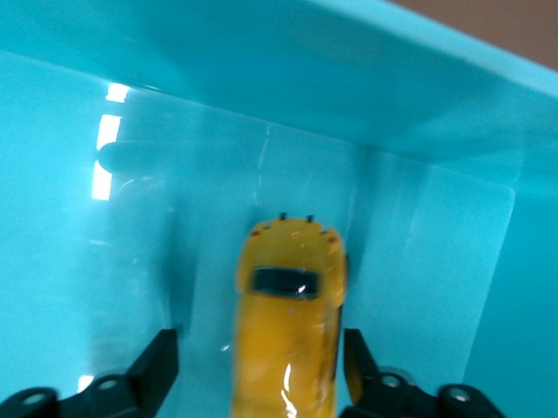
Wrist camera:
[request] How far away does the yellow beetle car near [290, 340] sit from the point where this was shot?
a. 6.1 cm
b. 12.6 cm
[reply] b. 12.6 cm
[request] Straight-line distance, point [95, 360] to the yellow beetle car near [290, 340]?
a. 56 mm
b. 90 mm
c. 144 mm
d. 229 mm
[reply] b. 90 mm
